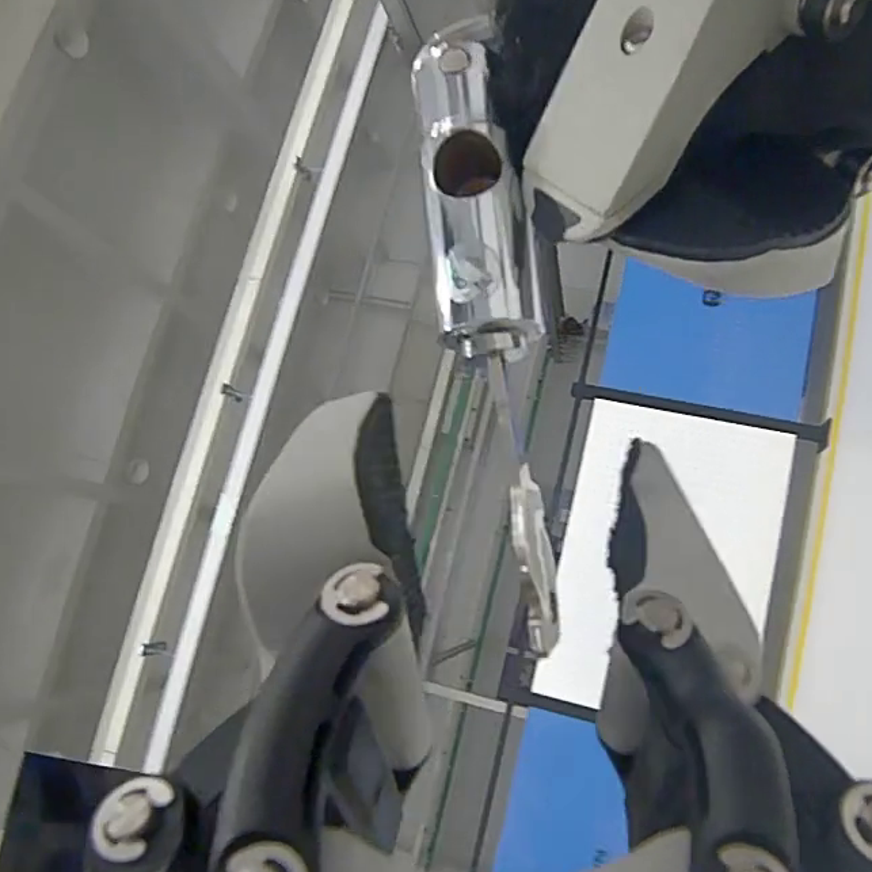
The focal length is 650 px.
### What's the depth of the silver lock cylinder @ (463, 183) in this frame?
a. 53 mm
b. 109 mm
b

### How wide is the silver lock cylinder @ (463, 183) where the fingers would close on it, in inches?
0.6 in.

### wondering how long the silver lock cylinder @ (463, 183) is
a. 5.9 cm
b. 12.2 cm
a

